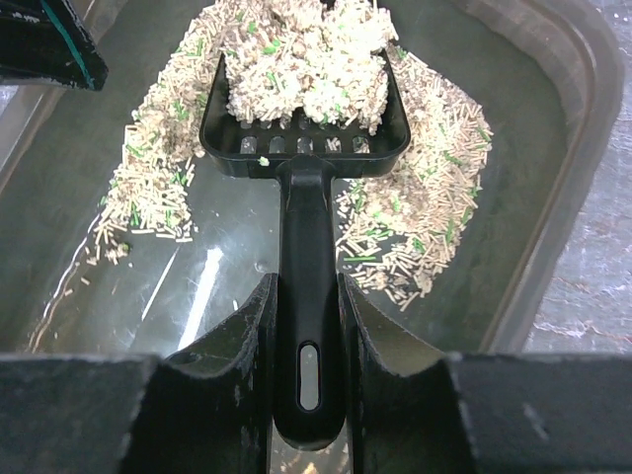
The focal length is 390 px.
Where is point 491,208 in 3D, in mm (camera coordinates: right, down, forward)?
(116, -19, 252)

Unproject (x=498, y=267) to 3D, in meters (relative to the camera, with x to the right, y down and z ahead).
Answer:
(0.120, 0.019, 0.250)

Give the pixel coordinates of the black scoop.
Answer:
(304, 148)

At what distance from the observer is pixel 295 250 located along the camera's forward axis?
144 mm

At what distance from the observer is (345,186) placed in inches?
9.78

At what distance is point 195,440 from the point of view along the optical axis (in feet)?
0.177

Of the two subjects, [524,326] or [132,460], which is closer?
[132,460]

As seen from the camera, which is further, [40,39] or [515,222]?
[515,222]

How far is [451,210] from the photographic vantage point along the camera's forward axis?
9.88 inches

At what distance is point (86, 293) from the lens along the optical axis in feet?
0.777

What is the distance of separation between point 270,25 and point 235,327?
0.664ft

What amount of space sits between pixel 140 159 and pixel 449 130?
20.2 centimetres

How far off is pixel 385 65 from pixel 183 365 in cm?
20.9

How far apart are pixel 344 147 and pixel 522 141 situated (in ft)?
0.450

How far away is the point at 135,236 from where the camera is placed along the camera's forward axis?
0.242 m

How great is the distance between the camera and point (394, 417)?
5.6cm

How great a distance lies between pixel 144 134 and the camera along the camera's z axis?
0.245 meters

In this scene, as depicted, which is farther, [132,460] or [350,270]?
[350,270]
